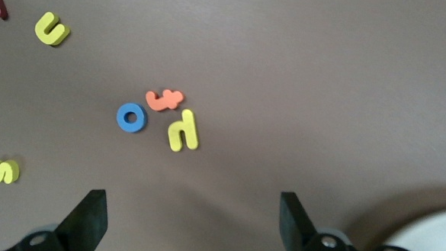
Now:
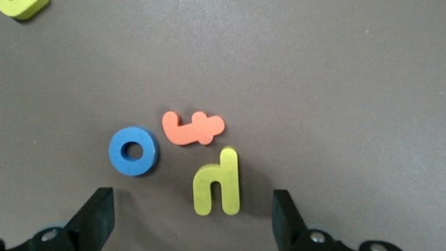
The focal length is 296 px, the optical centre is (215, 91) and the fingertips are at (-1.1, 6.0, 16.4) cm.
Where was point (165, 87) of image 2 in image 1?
[146, 77]
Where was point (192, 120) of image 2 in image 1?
[163, 95]
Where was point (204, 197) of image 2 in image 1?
[175, 140]
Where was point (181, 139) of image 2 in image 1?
[158, 107]
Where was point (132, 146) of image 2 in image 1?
[130, 114]
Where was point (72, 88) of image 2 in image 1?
[90, 83]
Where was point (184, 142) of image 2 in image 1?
[160, 108]
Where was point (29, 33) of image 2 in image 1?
[60, 53]
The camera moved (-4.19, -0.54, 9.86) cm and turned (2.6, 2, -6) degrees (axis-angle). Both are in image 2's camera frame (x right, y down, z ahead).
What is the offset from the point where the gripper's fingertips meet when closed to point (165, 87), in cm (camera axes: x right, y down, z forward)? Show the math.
Match in image 1: (146, 77)
Lens distortion: small
Without the rotation = (146, 77) rotated by (-2.6, -2, 6) degrees = (136, 83)
Shift in x = 136 - 165 = -29 px
Pixels from centre = 136 - 215 = -79 px
Depth = (focal length * move right - pixels from centre * move ahead) / shift = (296 * (-4.19) - (-79) * 9.86) / (-29) = (-1240.24 - (-778.94)) / (-29) = -461.3 / (-29) = 15.9 cm
Right of the camera = (x - centre x) * depth / focal length = (165 - 215) * 15.9 / 296 = -2.7 cm
Down from the camera = (y - centre y) * depth / focal length = (87 - 91) * 15.9 / 296 = -0.2 cm
From the fingertips = (right, down, depth) - fingertips = (-2.7, -0.2, 15.9) - (-1.1, 6.0, 16.4) = (-1.6, -6.2, -0.5) cm
Between the fingers? no
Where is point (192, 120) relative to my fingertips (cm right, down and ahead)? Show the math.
Match in image 1: (163, 95)
Lens distortion: small
Without the rotation = (163, 95) rotated by (-2.6, -2, 6) degrees = (151, 102)
Shift in x = 151 - 192 = -41 px
Pixels from centre = 151 - 215 = -64 px
Depth = (focal length * move right - pixels from centre * move ahead) / shift = (296 * (-4.19) - (-64) * 9.86) / (-41) = (-1240.24 - (-631.04)) / (-41) = -609.2 / (-41) = 14.9 cm
Right of the camera = (x - centre x) * depth / focal length = (192 - 215) * 14.9 / 296 = -1.2 cm
Down from the camera = (y - centre y) * depth / focal length = (120 - 91) * 14.9 / 296 = 1.5 cm
From the fingertips = (right, down, depth) - fingertips = (-1.2, 1.5, 14.9) - (-1.1, 6.0, 16.4) = (-0.1, -4.5, -1.5) cm
Between the fingers? no
